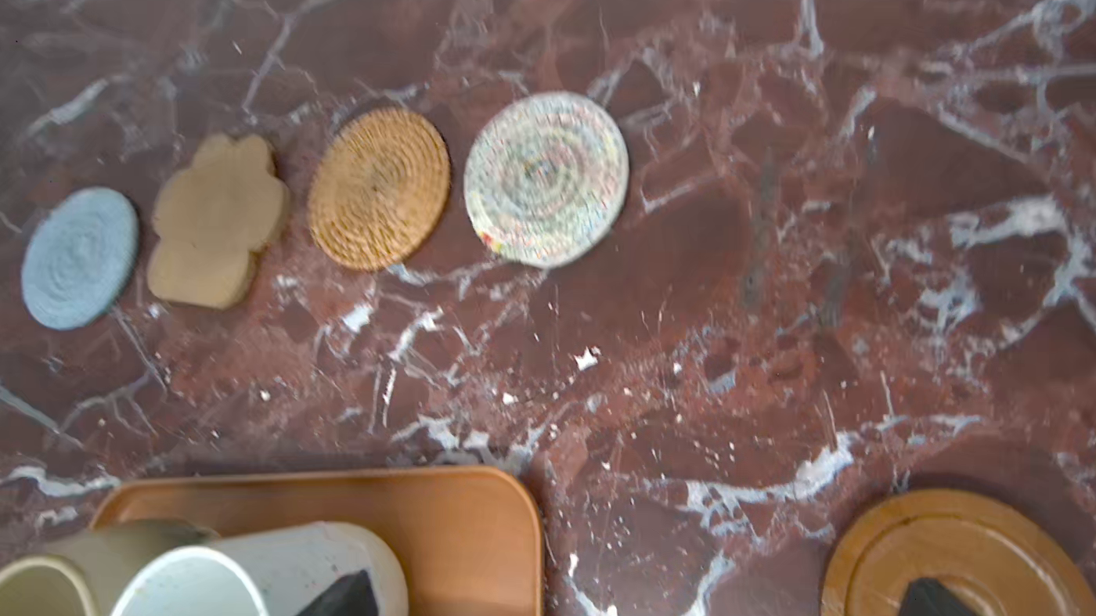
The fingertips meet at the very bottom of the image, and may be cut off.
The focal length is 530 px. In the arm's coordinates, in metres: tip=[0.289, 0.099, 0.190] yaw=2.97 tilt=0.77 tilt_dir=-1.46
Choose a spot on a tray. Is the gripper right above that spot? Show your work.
Tray: pixel (457, 518)
Going straight down, the gripper lands at: (717, 504)
Gap right in the image ~ -0.141 m
Gap up in the image ~ -0.008 m
Image right, in the arm's axes = (cos(yaw), sin(yaw)) = (cos(2.97), sin(2.97)) = (-0.985, 0.171)
Image up, in the arm's axes = (-sin(yaw), cos(yaw)) = (-0.171, -0.985)
Move = gap right * image right + gap up * image up = -0.141 * (-0.985, 0.171) + (-0.008) * (-0.171, -0.985) = (0.140, -0.016) m
New position = tip + move = (0.289, 0.099) + (0.140, -0.016) = (0.429, 0.083) m
Distance to move = sqrt(0.140**2 + (-0.016)**2) = 0.141 m
Lined up (within 0.02 m)? 0.141 >= 0.02, so no
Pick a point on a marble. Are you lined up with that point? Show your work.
Marble: pixel (995, 81)
Going straight down, the gripper lands at: (717, 504)
Gap right in the image ~ 0.155 m
Gap up in the image ~ 0.199 m
Image right, in the arm's axes = (cos(yaw), sin(yaw)) = (cos(2.97), sin(2.97)) = (-0.985, 0.171)
Image up, in the arm's axes = (-sin(yaw), cos(yaw)) = (-0.171, -0.985)
Move = gap right * image right + gap up * image up = 0.155 * (-0.985, 0.171) + 0.199 * (-0.171, -0.985) = (-0.187, -0.170) m
New position = tip + move = (0.289, 0.099) + (-0.187, -0.170) = (0.102, -0.071) m
Distance to move = sqrt((-0.187)**2 + (-0.170)**2) = 0.253 m
Lined up (within 0.02 m)? 0.253 >= 0.02, so no
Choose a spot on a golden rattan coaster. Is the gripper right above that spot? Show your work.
Golden rattan coaster: pixel (379, 192)
Going straight down, the gripper lands at: (717, 504)
Gap right in the image ~ -0.212 m
Gap up in the image ~ 0.180 m
Image right, in the arm's axes = (cos(yaw), sin(yaw)) = (cos(2.97), sin(2.97)) = (-0.985, 0.171)
Image up, in the arm's axes = (-sin(yaw), cos(yaw)) = (-0.171, -0.985)
Move = gap right * image right + gap up * image up = -0.212 * (-0.985, 0.171) + 0.180 * (-0.171, -0.985) = (0.178, -0.214) m
New position = tip + move = (0.289, 0.099) + (0.178, -0.214) = (0.467, -0.115) m
Distance to move = sqrt(0.178**2 + (-0.214)**2) = 0.278 m
Lined up (within 0.02 m)? 0.278 >= 0.02, so no
